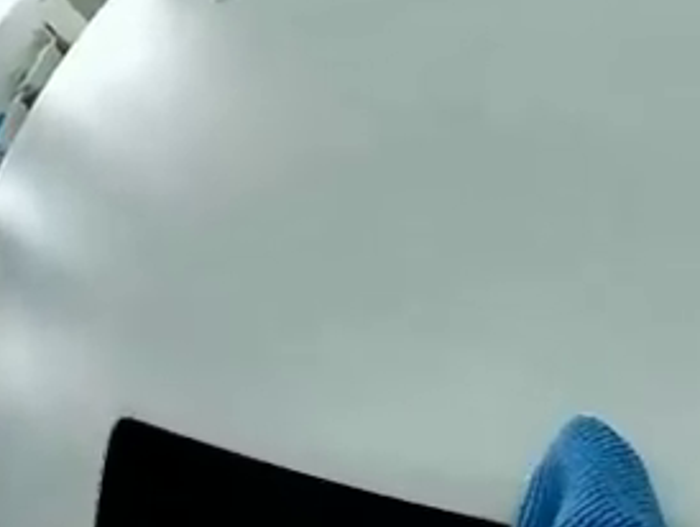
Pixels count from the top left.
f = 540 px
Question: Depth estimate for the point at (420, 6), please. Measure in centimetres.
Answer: 25.2 centimetres

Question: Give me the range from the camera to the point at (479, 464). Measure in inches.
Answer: 5.2 inches

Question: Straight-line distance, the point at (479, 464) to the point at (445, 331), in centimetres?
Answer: 4.1 centimetres

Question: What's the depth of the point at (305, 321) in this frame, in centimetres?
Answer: 18.6 centimetres

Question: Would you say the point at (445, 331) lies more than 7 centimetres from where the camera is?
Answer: Yes

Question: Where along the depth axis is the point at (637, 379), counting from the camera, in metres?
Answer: 0.121 metres

